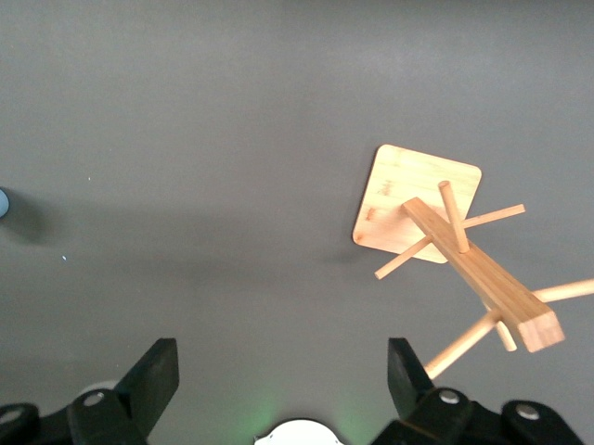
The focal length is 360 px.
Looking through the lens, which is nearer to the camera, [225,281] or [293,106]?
[293,106]

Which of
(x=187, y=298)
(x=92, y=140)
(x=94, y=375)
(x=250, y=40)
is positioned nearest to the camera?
(x=250, y=40)

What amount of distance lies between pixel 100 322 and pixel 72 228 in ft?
0.582

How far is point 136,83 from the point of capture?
527 mm

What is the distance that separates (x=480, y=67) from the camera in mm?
503

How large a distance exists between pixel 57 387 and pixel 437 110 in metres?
0.841

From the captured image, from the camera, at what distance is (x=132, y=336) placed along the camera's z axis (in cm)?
64.9

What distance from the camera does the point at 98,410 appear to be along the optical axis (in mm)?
100

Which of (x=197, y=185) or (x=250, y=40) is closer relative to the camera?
(x=250, y=40)

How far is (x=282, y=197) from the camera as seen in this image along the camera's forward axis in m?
0.567

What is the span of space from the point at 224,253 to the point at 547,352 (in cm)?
59.0

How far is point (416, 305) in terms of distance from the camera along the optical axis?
2.005 ft

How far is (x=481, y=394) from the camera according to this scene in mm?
656

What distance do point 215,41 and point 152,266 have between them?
14.62 inches

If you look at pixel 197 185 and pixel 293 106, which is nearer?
pixel 293 106

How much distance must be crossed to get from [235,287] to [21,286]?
1.250 ft

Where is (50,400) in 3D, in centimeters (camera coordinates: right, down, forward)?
(-48.6, 34.4, 69.5)

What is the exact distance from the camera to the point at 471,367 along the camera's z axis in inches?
25.25

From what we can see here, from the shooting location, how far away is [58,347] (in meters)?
0.661

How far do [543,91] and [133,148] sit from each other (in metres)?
0.613

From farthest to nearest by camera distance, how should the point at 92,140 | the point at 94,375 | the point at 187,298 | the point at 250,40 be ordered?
the point at 94,375, the point at 187,298, the point at 92,140, the point at 250,40

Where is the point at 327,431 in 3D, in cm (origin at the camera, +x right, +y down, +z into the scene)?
(5.2, 39.2, 67.3)

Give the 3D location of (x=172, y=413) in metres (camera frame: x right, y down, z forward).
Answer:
(-0.248, 0.371, 0.694)
